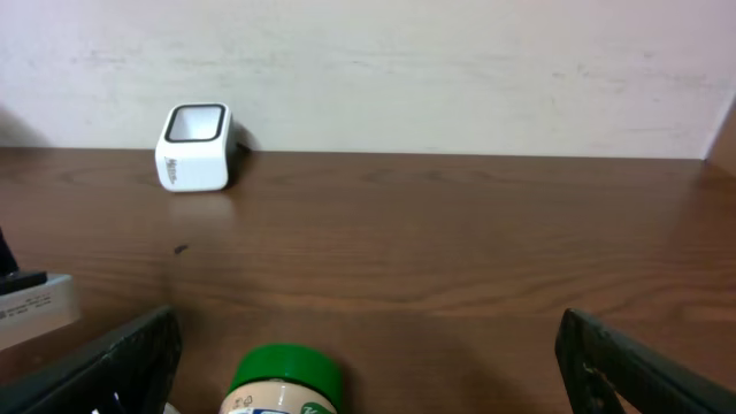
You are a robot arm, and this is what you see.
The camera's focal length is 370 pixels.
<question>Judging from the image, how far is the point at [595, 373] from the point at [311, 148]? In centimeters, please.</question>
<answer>Around 57.2 cm.</answer>
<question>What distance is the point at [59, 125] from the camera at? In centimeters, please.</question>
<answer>Roughly 60.7 cm.</answer>
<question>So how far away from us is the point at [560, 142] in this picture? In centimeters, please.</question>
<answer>About 60.3 cm.</answer>
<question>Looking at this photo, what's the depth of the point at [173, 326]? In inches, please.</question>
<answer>Around 3.6 in.</answer>
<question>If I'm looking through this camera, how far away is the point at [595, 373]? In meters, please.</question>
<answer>Approximately 0.080 m.</answer>
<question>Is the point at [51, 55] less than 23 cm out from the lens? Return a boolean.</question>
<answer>False</answer>
